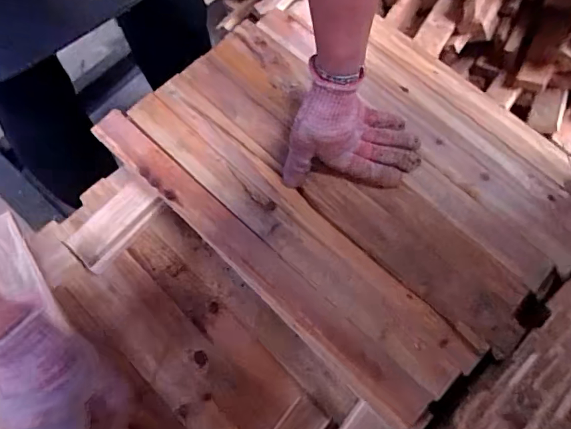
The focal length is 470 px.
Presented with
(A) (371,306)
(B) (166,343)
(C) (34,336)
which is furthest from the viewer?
(B) (166,343)

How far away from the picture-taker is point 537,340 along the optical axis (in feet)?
1.523

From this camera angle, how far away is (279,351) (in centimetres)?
55.1

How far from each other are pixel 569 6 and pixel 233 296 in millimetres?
609

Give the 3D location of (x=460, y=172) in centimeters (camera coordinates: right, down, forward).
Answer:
(20.1, -4.9, 54.1)

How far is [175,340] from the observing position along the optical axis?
0.557 meters

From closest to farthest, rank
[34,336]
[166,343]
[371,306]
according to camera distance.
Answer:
[34,336]
[371,306]
[166,343]

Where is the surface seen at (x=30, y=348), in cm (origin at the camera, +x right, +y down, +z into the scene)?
(-19.9, 10.5, 36.8)

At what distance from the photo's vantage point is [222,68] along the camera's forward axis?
1.967ft

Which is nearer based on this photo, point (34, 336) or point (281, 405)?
point (34, 336)

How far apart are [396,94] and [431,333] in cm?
28.7

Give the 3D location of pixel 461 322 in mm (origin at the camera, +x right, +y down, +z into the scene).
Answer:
(184, 113, 492)

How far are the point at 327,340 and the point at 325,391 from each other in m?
0.085

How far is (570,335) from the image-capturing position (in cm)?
41.7

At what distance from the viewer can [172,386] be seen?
0.540m

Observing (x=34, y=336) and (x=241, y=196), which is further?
(x=241, y=196)

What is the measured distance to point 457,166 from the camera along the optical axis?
0.542 meters

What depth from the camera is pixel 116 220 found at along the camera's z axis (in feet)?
1.875

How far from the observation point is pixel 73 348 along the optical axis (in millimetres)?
387

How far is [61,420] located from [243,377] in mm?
213

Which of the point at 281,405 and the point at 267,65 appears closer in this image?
the point at 281,405

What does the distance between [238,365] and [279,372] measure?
4.9cm

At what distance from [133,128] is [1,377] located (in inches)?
12.21
